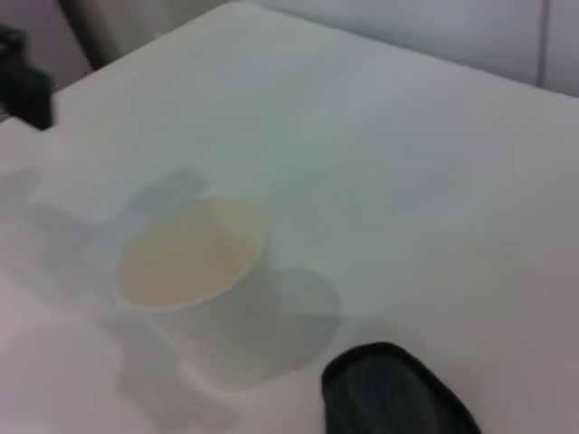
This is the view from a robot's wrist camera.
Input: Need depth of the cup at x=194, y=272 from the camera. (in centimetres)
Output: Approximately 29.6 cm.
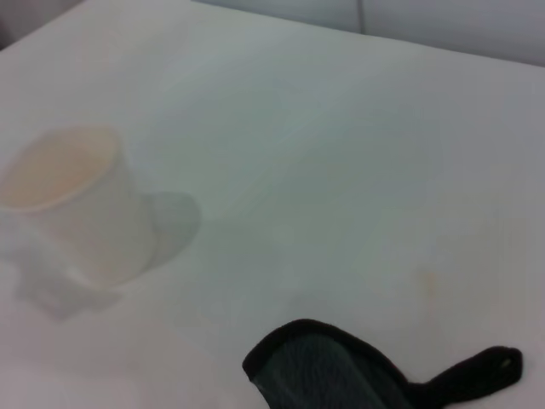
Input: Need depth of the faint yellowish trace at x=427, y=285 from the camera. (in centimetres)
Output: Approximately 28.1 cm.
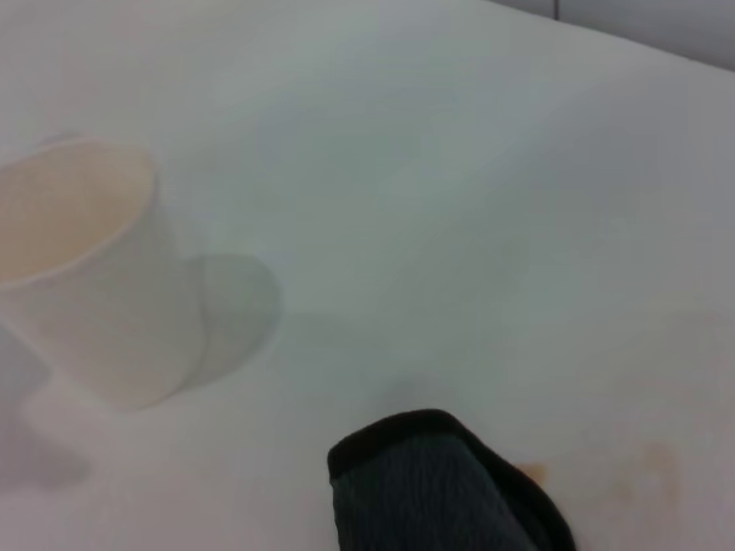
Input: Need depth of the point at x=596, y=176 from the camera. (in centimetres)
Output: Approximately 33.6 cm.
